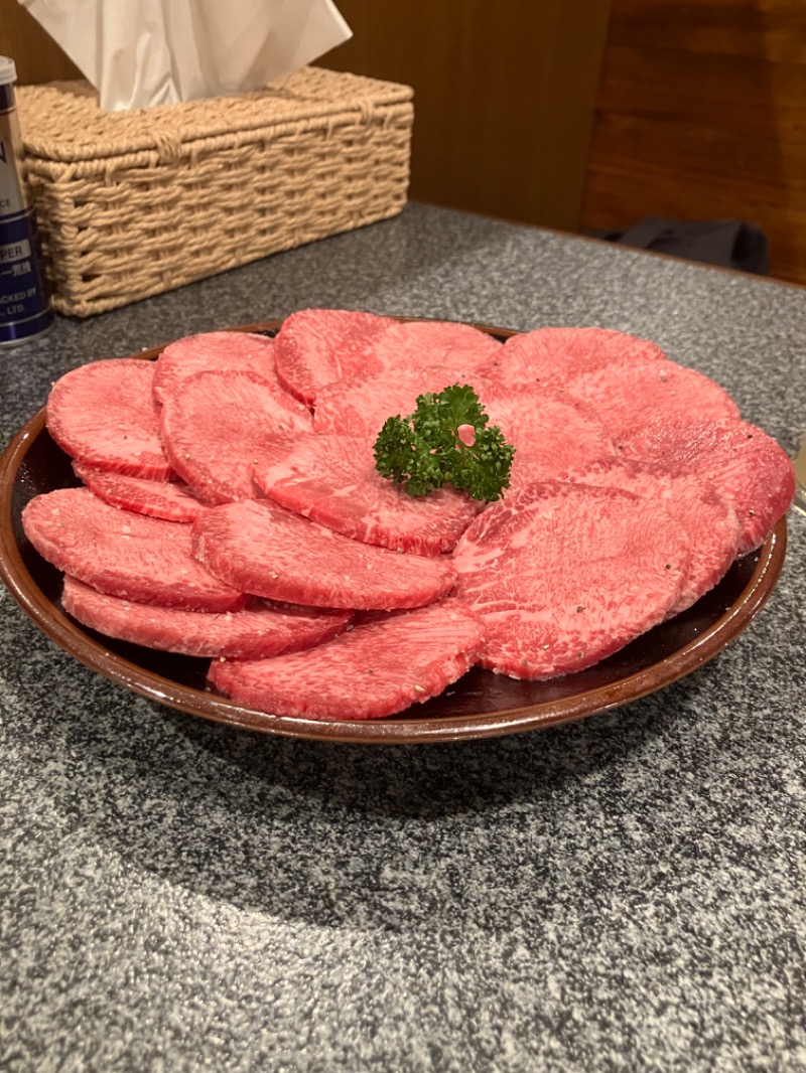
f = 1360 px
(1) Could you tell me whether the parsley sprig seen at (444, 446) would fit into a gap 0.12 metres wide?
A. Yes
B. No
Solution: A
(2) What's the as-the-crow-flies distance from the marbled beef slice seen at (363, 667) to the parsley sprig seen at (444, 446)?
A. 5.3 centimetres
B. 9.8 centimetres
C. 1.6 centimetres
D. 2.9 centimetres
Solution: B
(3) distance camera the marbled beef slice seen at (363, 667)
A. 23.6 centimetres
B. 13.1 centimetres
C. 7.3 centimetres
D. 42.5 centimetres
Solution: D
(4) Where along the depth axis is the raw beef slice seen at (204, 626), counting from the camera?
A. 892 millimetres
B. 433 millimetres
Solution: B
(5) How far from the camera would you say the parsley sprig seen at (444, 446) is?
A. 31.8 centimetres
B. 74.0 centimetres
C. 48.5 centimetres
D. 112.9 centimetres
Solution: C
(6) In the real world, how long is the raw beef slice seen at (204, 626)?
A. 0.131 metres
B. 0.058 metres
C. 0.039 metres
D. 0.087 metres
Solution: D
